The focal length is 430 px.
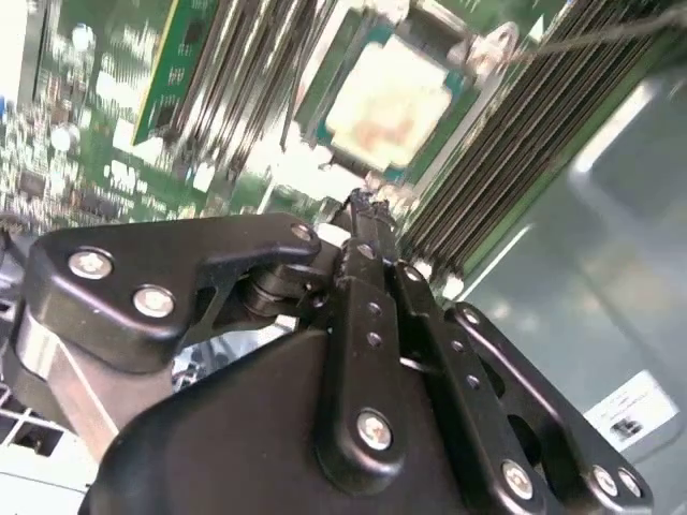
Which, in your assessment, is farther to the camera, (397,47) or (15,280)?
(15,280)

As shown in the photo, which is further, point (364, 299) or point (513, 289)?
point (513, 289)

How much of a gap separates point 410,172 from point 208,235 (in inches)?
5.00

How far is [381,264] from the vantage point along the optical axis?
12.7 centimetres

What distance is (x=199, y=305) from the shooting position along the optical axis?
93 mm

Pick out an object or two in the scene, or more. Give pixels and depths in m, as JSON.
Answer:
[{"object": "chip", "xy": [386, 97], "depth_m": 0.177}, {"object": "socket", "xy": [447, 112], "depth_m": 0.183}]

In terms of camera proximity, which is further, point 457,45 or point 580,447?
point 457,45

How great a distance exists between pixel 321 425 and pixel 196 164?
0.494ft

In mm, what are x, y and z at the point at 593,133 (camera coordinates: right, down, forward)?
(115, -56, 193)

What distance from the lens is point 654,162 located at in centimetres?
16.6

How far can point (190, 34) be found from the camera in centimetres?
15.3

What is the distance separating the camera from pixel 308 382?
7.4 centimetres

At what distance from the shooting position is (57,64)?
0.17 m

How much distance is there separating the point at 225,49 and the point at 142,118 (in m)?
0.04

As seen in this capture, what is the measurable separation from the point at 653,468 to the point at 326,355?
0.11m

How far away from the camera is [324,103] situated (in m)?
0.18

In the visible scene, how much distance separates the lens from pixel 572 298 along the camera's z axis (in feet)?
0.56

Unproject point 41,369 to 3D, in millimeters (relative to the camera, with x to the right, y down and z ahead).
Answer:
(-50, 19, 70)
